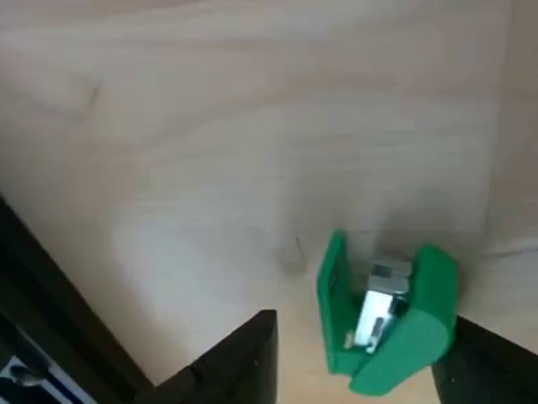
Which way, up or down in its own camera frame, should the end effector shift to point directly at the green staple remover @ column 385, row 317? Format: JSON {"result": "up"}
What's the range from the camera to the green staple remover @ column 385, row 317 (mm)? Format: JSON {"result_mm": 90}
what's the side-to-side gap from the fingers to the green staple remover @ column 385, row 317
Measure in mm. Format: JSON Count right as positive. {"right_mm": 5}
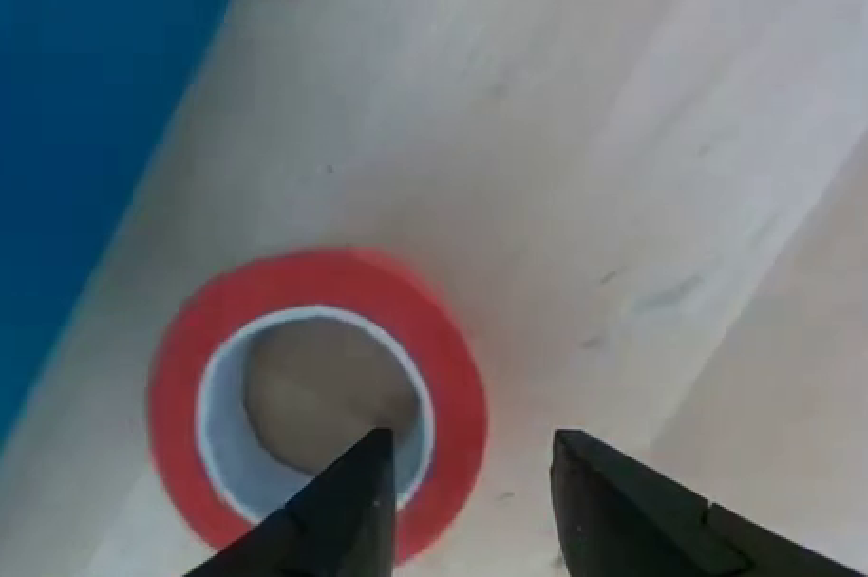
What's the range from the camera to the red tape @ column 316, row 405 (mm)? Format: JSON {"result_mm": 131}
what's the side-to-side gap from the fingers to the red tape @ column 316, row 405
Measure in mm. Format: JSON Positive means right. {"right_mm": -30}
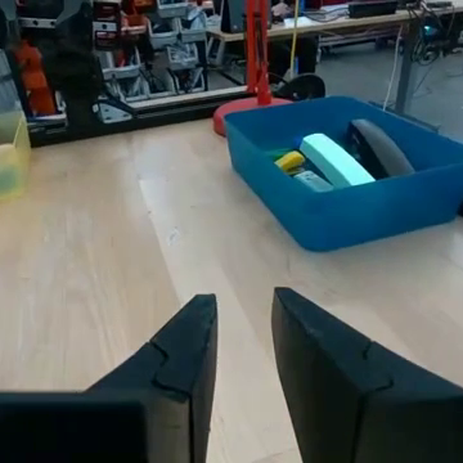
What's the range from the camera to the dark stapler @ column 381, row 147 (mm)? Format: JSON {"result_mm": 454}
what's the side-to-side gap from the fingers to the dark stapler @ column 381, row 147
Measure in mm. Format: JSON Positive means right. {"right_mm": 185}
